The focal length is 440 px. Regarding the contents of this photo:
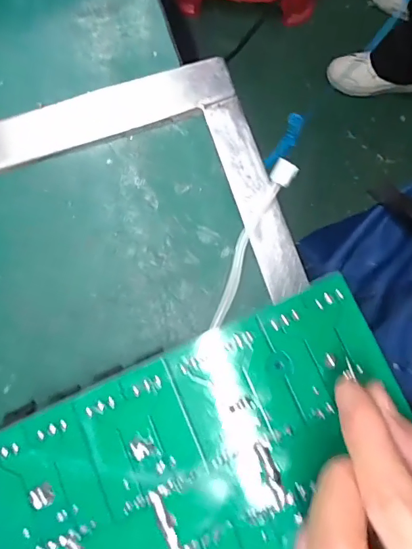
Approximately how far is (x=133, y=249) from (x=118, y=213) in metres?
0.03

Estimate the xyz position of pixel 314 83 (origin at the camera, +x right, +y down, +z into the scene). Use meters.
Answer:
(0.282, -0.503, 1.057)

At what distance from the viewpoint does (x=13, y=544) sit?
0.21 meters

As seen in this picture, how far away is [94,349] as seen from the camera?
10.49 inches

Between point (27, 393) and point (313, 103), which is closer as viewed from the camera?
point (27, 393)

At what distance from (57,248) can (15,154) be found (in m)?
0.07

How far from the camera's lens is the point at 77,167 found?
0.27 meters

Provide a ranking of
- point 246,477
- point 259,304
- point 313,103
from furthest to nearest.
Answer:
point 313,103 → point 259,304 → point 246,477

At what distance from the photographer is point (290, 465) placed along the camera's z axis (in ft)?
0.65

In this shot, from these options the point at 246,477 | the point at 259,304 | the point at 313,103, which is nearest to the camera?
the point at 246,477

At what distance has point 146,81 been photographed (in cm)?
27.3

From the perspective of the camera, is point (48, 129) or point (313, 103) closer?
point (48, 129)

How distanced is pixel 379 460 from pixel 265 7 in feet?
3.79

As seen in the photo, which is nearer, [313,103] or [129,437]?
[129,437]

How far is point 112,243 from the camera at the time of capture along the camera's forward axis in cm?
27.1

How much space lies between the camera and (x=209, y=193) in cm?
26.9

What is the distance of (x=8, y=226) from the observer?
27.4cm

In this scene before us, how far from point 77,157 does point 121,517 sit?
0.20m

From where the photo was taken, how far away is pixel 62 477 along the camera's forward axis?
0.21 metres

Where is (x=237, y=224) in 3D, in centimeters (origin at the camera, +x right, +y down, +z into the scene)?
(2.0, -3.4, 26.5)

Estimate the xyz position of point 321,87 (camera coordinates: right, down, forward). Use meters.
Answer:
(0.297, -0.488, 1.043)

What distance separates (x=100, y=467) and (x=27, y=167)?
179 millimetres

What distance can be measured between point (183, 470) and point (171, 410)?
2.5 centimetres
